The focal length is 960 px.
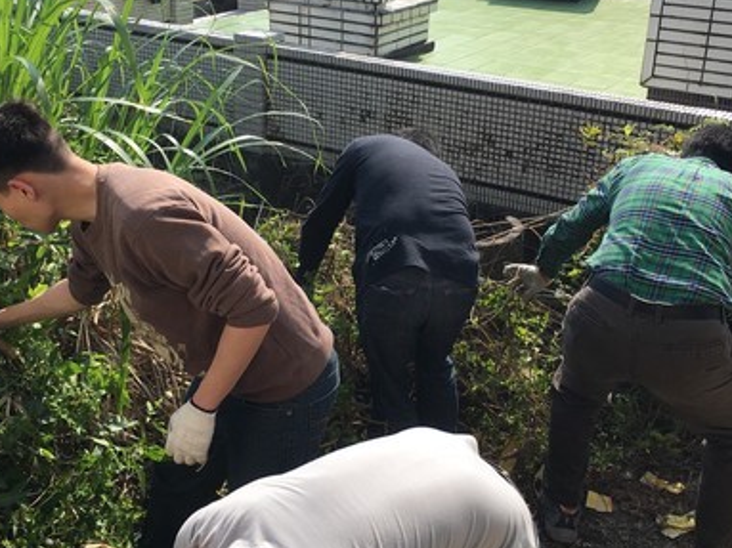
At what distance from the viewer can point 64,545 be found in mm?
2618

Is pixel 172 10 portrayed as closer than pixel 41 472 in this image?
No

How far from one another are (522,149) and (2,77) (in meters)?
2.59

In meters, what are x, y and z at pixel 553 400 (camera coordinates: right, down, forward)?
(0.63, 0.42, 3.29)

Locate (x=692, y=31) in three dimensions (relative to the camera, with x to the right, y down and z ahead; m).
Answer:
(1.91, -1.42, 5.59)

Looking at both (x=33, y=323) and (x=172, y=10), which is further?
(x=172, y=10)

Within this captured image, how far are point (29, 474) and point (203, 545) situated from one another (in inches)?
40.1

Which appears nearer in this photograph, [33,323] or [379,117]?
[33,323]

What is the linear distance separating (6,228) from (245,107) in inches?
98.3

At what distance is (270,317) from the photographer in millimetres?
2274

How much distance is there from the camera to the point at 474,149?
4936mm

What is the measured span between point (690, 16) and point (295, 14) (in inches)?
105

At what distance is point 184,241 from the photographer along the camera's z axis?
219 cm

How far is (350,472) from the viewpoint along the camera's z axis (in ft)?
6.37

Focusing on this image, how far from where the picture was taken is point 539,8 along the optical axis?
9.56 metres

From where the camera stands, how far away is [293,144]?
217 inches

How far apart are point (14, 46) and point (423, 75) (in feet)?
7.70

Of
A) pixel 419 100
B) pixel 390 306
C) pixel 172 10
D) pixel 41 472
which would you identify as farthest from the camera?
pixel 172 10

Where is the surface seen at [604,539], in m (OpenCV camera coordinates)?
(0.84, 0.93, 3.44)

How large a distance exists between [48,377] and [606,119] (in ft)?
9.44

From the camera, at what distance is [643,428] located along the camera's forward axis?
12.8 feet

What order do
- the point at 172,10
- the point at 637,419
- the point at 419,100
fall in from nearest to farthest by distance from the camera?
the point at 637,419
the point at 419,100
the point at 172,10

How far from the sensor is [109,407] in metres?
3.00
